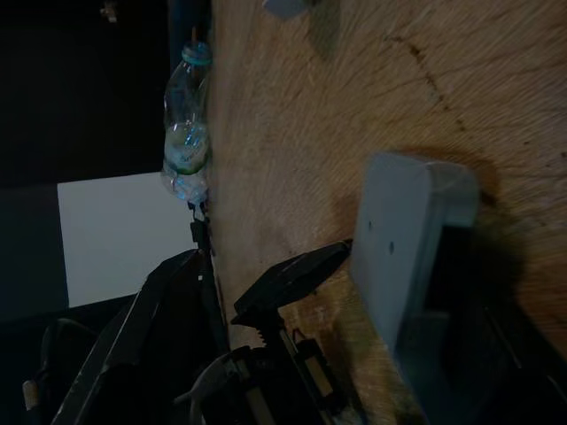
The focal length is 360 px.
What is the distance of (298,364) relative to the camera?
0.582 ft

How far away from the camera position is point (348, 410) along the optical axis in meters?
0.17

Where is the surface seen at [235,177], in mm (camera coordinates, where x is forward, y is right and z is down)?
(377, -50, -32)

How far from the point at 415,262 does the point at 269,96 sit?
15.6cm

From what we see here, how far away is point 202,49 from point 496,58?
370 millimetres

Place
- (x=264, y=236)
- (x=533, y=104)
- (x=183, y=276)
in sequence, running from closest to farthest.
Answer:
(x=533, y=104) → (x=183, y=276) → (x=264, y=236)

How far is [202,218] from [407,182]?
62.9 centimetres

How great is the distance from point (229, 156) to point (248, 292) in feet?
0.77

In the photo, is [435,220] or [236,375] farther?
[236,375]

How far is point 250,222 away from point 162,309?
0.822 feet

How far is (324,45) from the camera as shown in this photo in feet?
0.45

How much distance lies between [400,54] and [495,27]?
29 millimetres

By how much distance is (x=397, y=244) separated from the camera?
88mm

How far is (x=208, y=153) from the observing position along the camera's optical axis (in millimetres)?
519

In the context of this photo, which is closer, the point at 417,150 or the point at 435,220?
the point at 435,220

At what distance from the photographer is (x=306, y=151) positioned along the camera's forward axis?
0.570 feet

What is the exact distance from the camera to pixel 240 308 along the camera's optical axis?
17.9cm

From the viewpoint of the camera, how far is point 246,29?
0.769ft

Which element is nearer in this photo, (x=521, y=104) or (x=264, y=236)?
(x=521, y=104)

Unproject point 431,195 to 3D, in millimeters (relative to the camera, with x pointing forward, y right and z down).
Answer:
(74, 31, -3)

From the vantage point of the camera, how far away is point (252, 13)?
217mm

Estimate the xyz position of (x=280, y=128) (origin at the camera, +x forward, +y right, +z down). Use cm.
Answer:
(20.3, -0.2, -4.5)

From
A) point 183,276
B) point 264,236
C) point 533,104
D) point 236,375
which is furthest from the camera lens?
point 264,236
